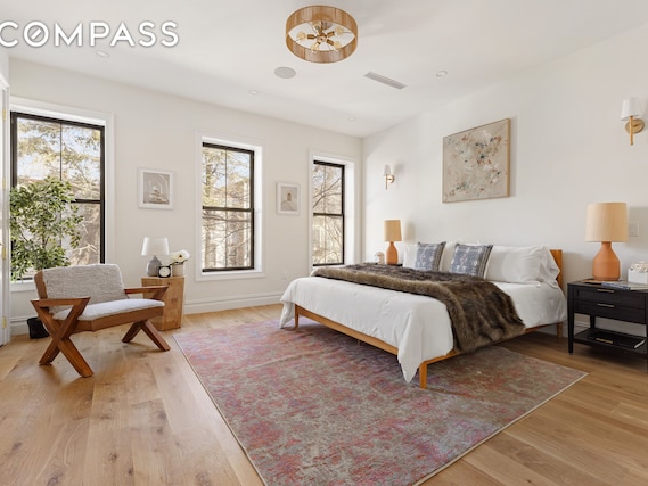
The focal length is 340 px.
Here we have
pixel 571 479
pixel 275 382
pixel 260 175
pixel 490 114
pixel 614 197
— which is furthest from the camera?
pixel 260 175

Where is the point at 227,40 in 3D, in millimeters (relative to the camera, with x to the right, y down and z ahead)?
(-888, -1872, 3140)

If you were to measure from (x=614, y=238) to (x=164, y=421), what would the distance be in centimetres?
347

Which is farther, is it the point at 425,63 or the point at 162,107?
the point at 162,107

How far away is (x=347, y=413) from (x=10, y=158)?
416 cm

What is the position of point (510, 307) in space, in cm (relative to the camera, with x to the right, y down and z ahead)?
(156, 54, 272)

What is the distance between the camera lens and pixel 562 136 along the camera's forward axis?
10.9ft

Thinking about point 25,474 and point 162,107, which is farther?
point 162,107

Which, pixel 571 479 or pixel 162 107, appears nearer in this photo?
pixel 571 479

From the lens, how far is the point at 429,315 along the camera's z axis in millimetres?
2255

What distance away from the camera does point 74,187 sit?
13.0ft

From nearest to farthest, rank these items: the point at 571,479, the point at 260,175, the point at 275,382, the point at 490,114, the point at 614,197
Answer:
the point at 571,479, the point at 275,382, the point at 614,197, the point at 490,114, the point at 260,175

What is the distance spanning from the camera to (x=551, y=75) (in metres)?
3.40

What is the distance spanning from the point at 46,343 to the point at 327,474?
316 cm

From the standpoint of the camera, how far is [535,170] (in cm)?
354

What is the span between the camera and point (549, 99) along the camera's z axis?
342 centimetres

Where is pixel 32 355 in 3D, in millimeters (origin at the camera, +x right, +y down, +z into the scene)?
(-2427, 942, 2911)

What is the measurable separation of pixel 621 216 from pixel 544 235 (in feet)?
2.79

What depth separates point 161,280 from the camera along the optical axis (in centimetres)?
378

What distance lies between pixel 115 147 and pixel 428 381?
4.13 m

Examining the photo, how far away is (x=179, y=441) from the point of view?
5.57ft

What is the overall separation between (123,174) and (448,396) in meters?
4.10

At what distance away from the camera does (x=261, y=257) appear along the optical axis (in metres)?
5.01
